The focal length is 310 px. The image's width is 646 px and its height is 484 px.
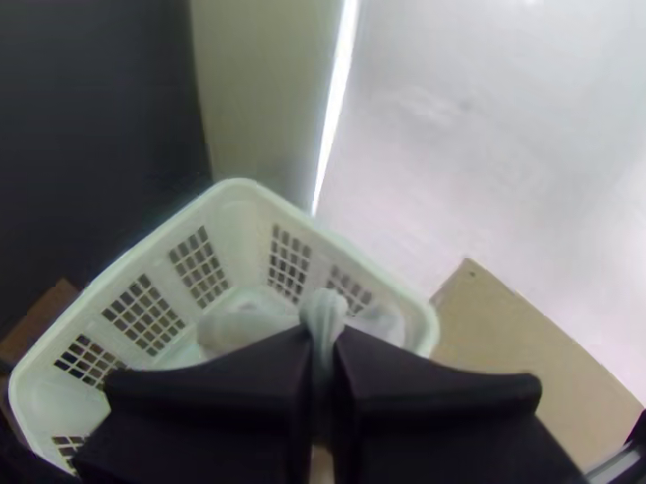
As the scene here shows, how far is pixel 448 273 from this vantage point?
692mm

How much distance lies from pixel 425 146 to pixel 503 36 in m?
0.264

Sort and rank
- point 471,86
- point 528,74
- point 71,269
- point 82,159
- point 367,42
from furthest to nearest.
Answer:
point 71,269
point 82,159
point 367,42
point 471,86
point 528,74

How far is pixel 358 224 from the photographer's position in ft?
2.675

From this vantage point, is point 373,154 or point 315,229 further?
point 373,154

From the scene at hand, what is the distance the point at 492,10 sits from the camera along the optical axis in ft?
0.990

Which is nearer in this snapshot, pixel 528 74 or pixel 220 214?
pixel 528 74

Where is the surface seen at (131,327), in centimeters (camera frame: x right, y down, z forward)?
(-32.4, 14.4, 43.8)

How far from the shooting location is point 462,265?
470 mm

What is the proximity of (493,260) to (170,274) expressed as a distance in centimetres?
62.3

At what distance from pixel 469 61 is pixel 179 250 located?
555 mm

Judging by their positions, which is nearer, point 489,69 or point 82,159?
point 489,69

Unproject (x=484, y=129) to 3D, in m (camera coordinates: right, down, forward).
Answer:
(0.269, -0.188, 0.440)

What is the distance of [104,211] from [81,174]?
20.3cm

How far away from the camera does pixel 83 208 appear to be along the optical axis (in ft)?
2.761

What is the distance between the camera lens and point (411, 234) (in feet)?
2.315

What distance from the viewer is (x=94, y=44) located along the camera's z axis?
52.7 cm

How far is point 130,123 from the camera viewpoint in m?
0.807

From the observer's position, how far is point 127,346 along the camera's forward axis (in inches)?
17.66

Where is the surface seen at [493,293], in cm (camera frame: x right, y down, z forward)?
(27.8, 8.3, 44.5)

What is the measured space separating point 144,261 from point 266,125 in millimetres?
558

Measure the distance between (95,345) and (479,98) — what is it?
0.737 meters

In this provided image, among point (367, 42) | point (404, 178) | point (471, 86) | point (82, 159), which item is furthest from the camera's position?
point (82, 159)
